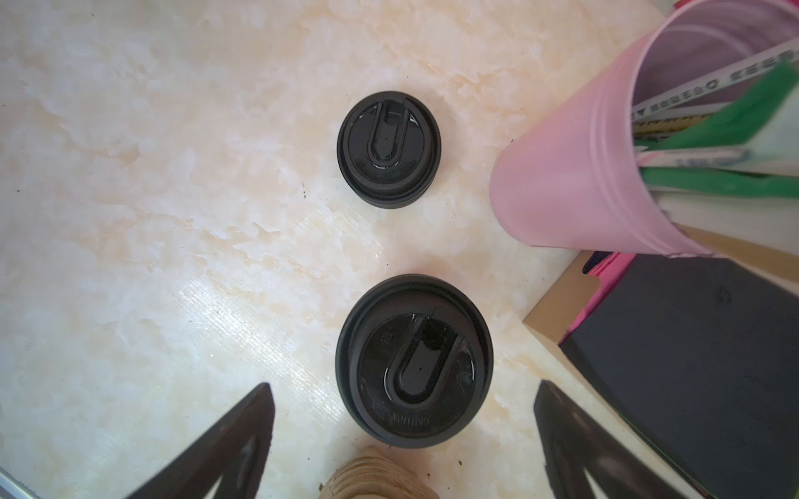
**Question:** If a box is put right beside the pink cup near [570, 194] on its right-hand side in the picture, is it horizontally closer to the black lid near [389, 137] than the pink cup near [570, 194] is?
**Answer:** no

**Question:** To pan the camera from the pink cup near [570, 194] toward the black lid near [389, 137], which way should it not turn, right or left?
**Answer:** right

